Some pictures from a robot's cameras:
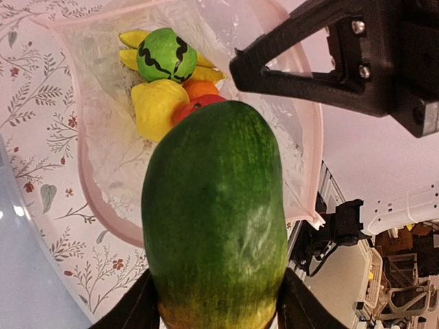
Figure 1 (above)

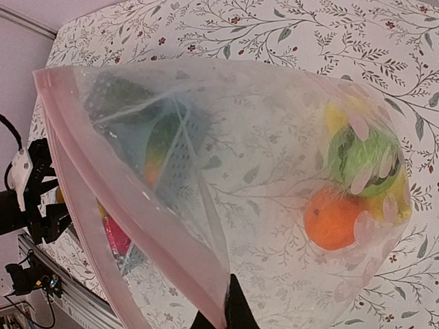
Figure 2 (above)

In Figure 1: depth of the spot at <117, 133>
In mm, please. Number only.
286

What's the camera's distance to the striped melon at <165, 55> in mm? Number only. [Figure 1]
244

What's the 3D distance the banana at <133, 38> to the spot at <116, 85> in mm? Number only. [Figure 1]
71

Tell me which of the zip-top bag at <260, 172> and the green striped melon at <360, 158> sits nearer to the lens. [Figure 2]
green striped melon

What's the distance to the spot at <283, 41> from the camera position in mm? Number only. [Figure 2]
316

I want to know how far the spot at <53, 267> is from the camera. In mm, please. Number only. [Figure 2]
496

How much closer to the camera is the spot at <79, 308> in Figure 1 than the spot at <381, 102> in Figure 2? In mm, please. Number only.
65

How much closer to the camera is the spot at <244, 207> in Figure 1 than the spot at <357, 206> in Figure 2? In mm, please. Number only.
180

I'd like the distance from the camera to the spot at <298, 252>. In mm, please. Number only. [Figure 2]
295

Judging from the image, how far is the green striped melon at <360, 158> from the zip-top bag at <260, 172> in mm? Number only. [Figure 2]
136

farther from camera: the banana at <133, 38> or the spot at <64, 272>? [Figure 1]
banana at <133, 38>

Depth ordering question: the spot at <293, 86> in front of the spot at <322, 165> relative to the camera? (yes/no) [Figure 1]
Yes.

